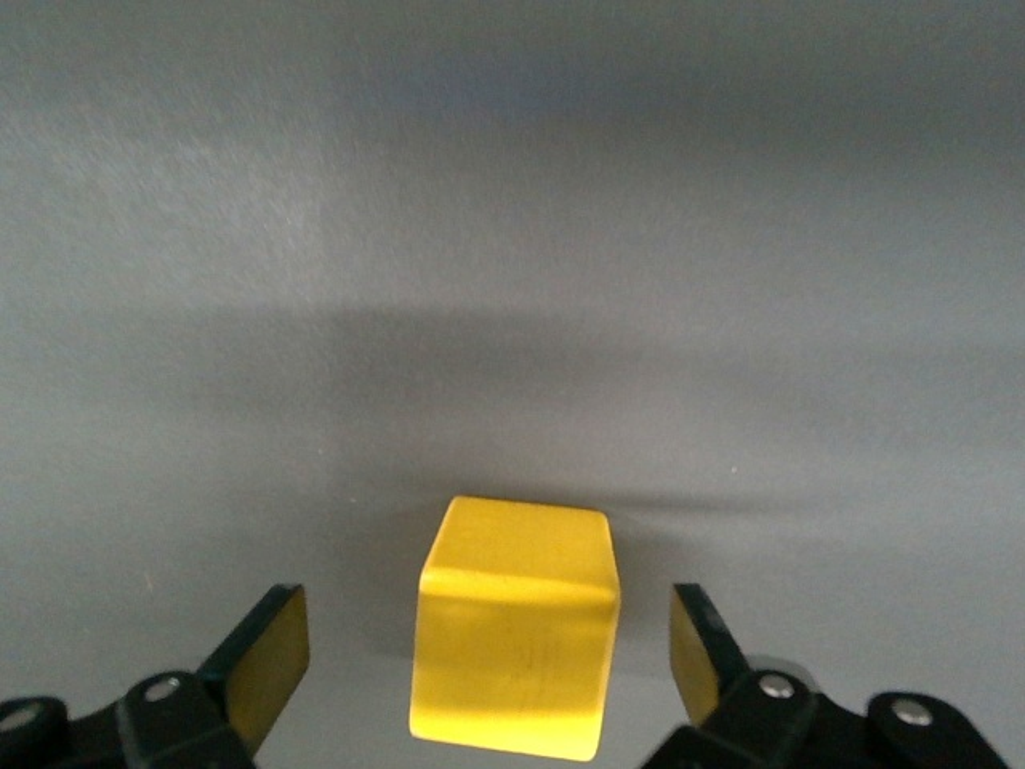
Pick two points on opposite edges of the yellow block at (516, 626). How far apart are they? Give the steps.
Actual size ~ 4.8 cm
Edge pixels: (419, 614), (614, 639)
Apparent size = sqrt((614 - 419)**2 + (639 - 614)**2) = 197 px
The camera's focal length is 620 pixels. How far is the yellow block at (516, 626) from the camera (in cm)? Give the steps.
Distance = focal length * actual size / apparent size = 620 * 4.8 / 197 = 15.1 cm
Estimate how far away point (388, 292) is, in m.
0.187
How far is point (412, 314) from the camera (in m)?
0.188
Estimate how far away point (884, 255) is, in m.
0.178
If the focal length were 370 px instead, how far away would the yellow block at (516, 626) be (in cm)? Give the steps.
Distance = focal length * actual size / apparent size = 370 * 4.8 / 197 = 9.0 cm
